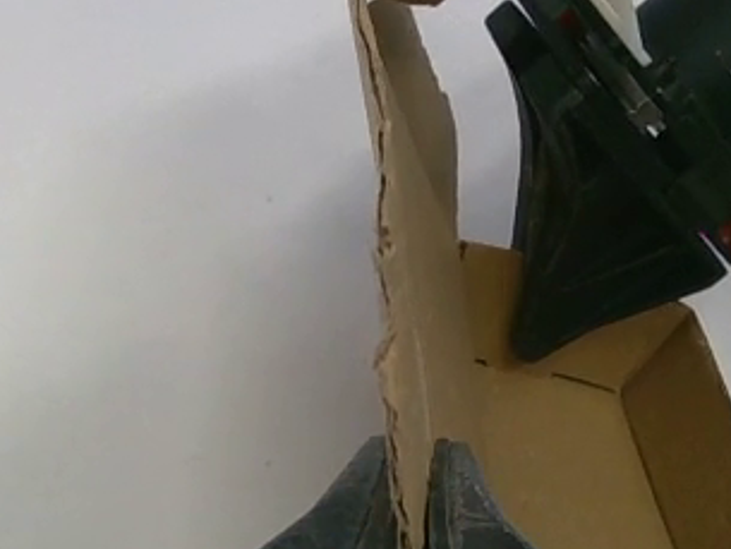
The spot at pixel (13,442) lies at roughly 28 centimeters from the camera.
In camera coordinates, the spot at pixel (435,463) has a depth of 13 centimeters.
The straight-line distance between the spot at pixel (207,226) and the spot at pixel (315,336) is 6 centimeters.
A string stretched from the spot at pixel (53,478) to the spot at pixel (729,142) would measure 22 centimeters.
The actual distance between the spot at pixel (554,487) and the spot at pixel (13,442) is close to 17 centimeters.
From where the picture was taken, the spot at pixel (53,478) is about 27 centimeters away.
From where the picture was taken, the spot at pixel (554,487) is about 31 centimeters away.
